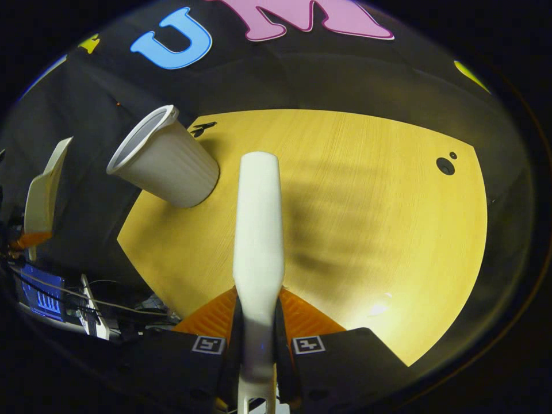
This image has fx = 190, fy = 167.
As for pixel (x=365, y=191) and pixel (x=321, y=133), the farther away is pixel (x=321, y=133).
Pixel (x=209, y=288) is at a depth of 356mm.
In this image, the depth of pixel (x=217, y=268) is roughly 374mm.
A string stretched from pixel (x=200, y=287) to pixel (x=324, y=186) would measure 381mm.
The camera sees pixel (x=324, y=186) at a depth of 379mm.
The estimated distance from pixel (x=321, y=133) to pixel (x=364, y=299) is 442mm.
Along the optical axis, pixel (x=200, y=287) lies beyond pixel (x=364, y=299) by 104mm.
A straight line from pixel (x=209, y=288) to pixel (x=365, y=191) would be 412mm long.
